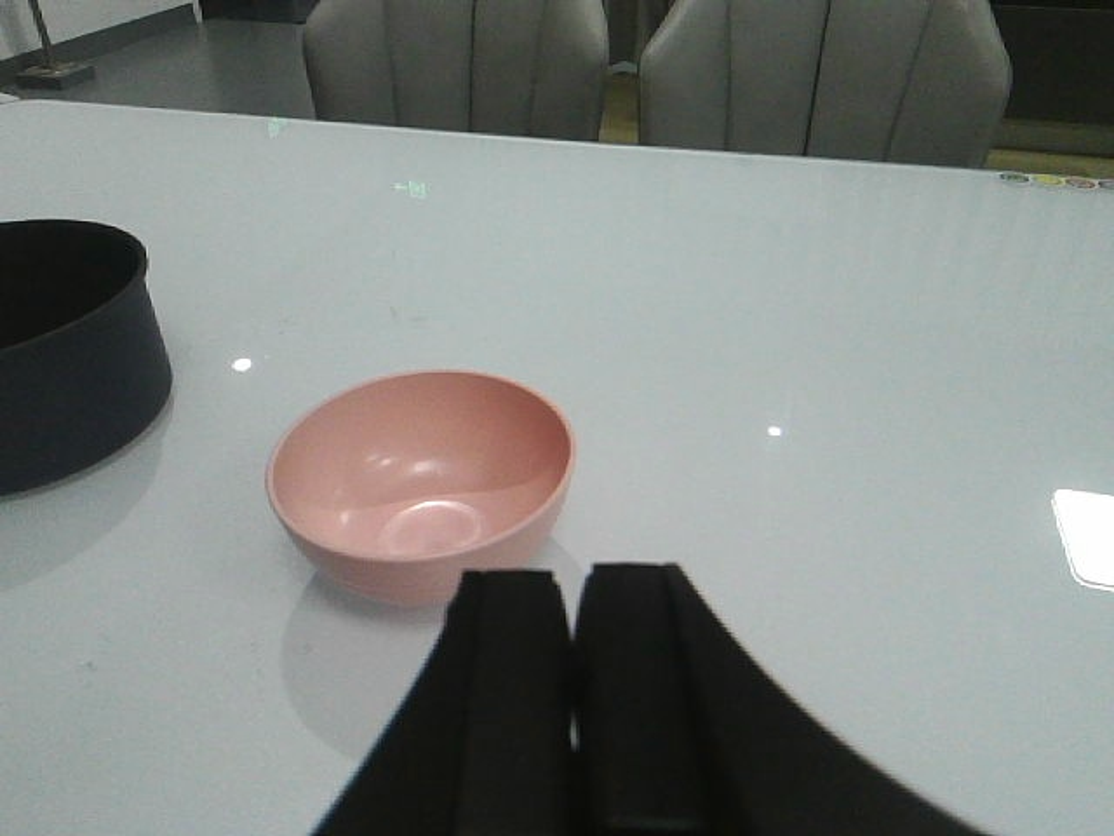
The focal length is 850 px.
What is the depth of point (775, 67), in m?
1.215
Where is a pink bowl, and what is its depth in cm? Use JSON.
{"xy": [423, 478], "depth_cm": 43.7}
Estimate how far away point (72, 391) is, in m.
0.432
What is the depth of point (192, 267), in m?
0.671
